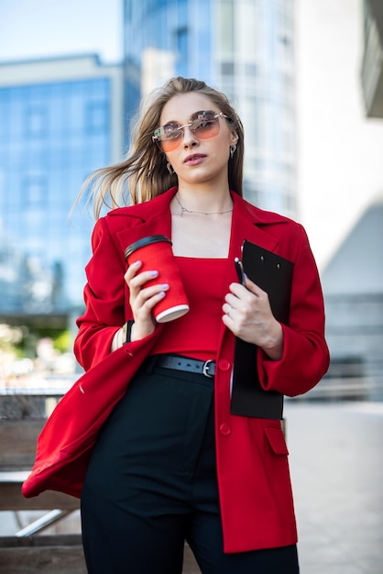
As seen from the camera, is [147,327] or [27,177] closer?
[147,327]

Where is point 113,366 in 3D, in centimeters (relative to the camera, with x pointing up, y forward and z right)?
(-18, 163, -18)

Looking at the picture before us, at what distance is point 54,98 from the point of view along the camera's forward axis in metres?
46.7

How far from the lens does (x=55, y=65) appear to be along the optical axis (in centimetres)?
4725

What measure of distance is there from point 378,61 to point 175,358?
8788 millimetres

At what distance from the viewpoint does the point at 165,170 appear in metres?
2.14

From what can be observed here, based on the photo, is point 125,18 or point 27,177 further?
point 27,177

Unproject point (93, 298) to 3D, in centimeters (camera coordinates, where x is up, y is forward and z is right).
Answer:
(-3, 175, -24)

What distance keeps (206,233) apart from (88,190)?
58 centimetres

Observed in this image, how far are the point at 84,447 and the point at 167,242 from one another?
0.52 meters

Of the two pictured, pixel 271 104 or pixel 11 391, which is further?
pixel 271 104

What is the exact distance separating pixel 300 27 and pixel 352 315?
13.8 m

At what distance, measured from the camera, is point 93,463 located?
1.66 meters

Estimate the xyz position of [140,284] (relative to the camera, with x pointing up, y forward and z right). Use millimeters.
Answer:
(5, 1553, -109)

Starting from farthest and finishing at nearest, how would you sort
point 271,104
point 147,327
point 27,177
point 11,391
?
1. point 27,177
2. point 271,104
3. point 11,391
4. point 147,327

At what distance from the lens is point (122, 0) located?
115ft

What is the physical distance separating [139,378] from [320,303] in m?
0.48

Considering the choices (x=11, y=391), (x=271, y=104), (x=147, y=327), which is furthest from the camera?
(x=271, y=104)

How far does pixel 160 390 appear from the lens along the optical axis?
5.42 feet

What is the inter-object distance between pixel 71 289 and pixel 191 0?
19.5 meters

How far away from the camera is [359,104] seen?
26438mm

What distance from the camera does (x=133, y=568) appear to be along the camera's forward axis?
1.60 m

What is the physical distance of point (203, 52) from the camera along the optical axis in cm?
3031
